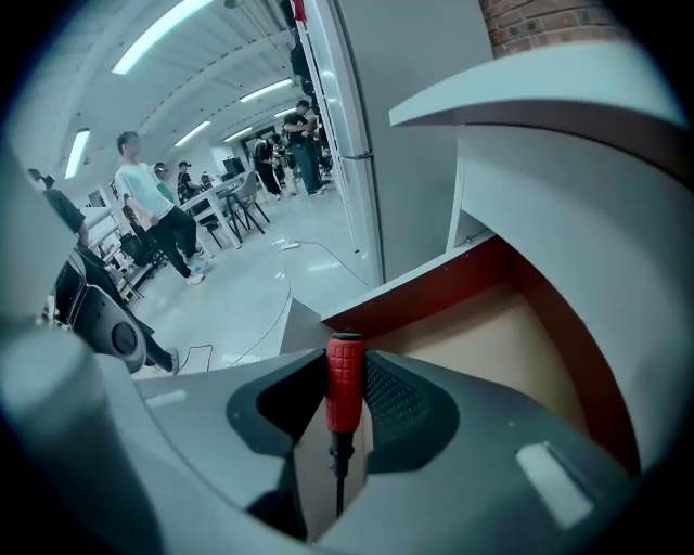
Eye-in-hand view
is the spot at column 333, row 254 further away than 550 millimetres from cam yes
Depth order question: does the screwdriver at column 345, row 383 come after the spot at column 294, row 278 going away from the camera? no
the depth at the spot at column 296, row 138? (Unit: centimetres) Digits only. 223.2
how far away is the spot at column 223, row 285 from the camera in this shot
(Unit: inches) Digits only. 51.4
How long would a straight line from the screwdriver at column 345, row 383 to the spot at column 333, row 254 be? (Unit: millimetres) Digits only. 1211
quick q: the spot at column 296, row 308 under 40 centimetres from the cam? yes
